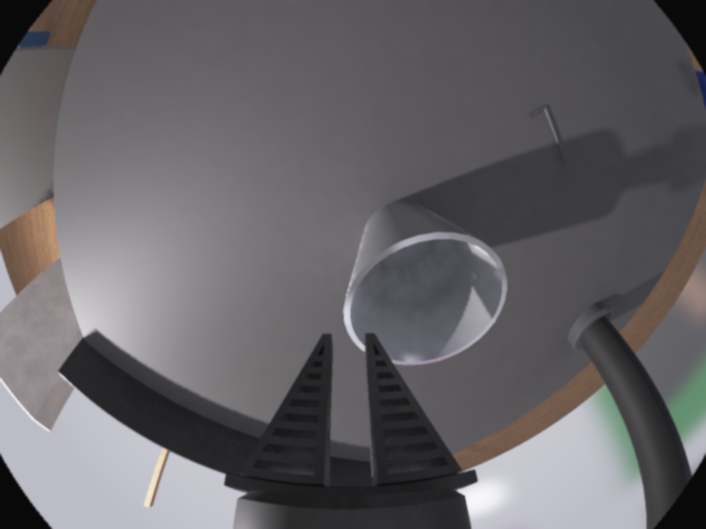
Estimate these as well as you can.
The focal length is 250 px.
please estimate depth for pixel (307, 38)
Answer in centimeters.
12.1
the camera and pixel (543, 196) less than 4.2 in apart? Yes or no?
no
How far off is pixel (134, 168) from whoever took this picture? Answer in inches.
6.3
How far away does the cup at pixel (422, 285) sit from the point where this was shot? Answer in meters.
0.189
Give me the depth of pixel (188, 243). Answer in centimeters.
20.2
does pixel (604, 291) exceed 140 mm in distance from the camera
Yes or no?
yes
